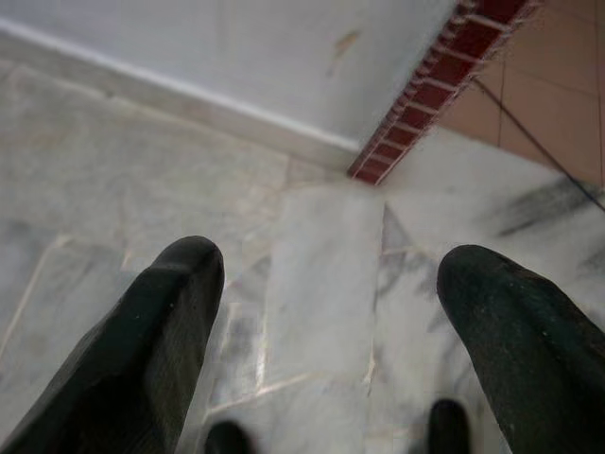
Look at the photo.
**Question:** Along the viewing direction, how far away is the surface at 228,164? A rough figure will do.
**Answer:** Approx. 75 cm.

**Question:** From the surface at 327,168, how far is the surface at 48,127? A rough figure will do.
**Answer:** Approx. 54 cm.

**Question:** What's the depth to the surface at 327,168? A rough figure will do.
**Answer:** Approx. 79 cm.

**Question:** Is the surface at 401,86 at a shallower depth than the surface at 339,213?
**Answer:** Yes.

**Question:** What's the camera's distance to the surface at 432,225? A rough figure will do.
**Answer:** Approx. 81 cm.

**Question:** For this image, is the surface at 255,124 less than 90 cm away from the camera?
**Answer:** Yes.

**Question:** Is the surface at 48,127 less than 130 cm away from where the picture was taken?
**Answer:** Yes.

